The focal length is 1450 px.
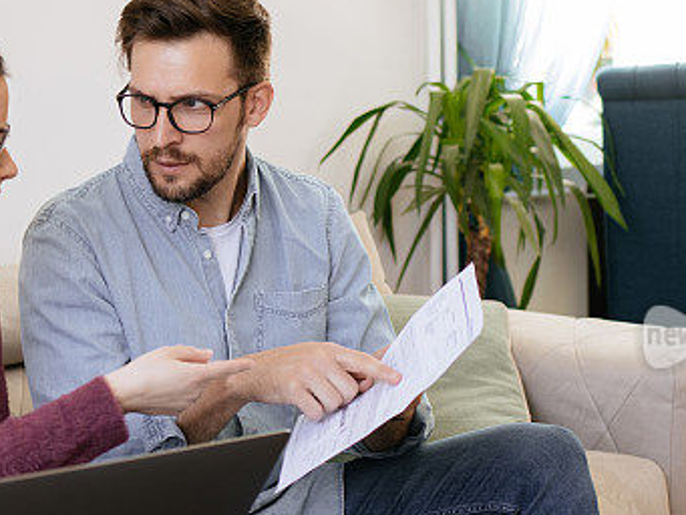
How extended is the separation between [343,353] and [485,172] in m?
1.70

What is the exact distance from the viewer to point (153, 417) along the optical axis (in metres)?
1.64

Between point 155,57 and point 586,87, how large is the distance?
8.05ft

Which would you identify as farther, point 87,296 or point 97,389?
point 87,296

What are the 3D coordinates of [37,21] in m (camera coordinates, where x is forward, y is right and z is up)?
(2.63, -0.55, 0.43)

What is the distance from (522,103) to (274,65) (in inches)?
22.8

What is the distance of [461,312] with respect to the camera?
4.78ft

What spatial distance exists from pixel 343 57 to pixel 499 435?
1.62 m

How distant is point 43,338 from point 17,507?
0.61 metres

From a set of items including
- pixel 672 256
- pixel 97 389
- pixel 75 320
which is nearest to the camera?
pixel 97 389

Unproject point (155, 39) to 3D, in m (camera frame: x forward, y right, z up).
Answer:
(1.77, -0.23, 0.26)

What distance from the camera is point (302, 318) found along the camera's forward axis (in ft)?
6.17

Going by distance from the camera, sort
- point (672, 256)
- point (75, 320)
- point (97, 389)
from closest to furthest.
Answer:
1. point (97, 389)
2. point (75, 320)
3. point (672, 256)

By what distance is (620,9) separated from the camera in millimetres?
4516

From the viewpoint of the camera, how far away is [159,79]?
5.78 ft

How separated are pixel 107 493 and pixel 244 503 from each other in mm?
216

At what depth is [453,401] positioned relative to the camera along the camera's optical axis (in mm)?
2248

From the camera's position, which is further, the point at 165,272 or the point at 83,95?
the point at 83,95

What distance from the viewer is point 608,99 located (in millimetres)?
3325

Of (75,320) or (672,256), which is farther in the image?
(672,256)

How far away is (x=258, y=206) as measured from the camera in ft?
6.24

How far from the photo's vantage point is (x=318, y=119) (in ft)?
10.6

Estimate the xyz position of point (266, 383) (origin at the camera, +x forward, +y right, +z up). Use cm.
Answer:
(159, -8, -14)
